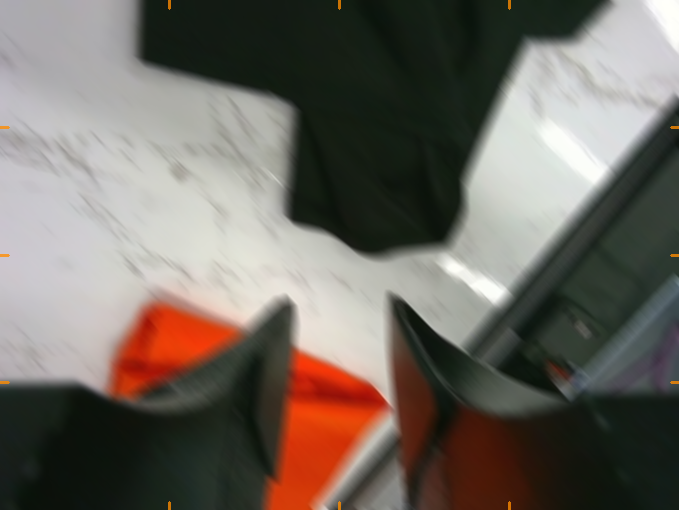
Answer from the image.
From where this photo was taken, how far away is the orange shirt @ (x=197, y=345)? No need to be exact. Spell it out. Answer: Thirty centimetres
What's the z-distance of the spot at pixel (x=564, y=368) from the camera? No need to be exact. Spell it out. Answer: Forty-two centimetres
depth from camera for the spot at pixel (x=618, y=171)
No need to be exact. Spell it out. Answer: Thirty-four centimetres
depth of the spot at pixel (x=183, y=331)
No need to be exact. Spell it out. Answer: Twenty-nine centimetres
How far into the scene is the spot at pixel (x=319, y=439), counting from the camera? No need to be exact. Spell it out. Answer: Thirty-six centimetres
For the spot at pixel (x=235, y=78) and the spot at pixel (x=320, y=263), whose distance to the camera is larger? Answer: The spot at pixel (x=320, y=263)
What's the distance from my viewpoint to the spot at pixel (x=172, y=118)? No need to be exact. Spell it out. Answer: Twenty-four centimetres
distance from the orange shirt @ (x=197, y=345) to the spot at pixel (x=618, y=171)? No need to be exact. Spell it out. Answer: Thirty-five centimetres
